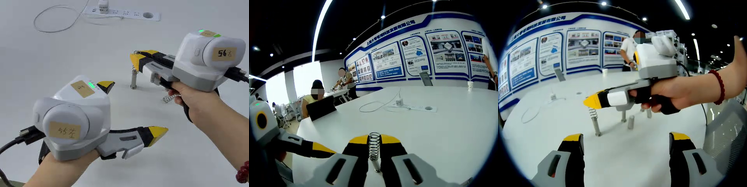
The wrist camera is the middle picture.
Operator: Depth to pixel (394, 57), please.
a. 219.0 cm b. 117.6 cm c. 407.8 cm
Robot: a.
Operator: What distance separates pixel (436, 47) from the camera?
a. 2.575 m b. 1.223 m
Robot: b.
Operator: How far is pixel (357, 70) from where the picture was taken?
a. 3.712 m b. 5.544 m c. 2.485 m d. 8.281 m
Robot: a.
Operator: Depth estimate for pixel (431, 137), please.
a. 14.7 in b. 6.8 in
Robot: b.
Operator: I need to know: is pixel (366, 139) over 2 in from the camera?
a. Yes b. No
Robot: a.
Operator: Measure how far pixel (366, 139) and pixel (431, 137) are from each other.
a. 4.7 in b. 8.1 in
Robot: b.
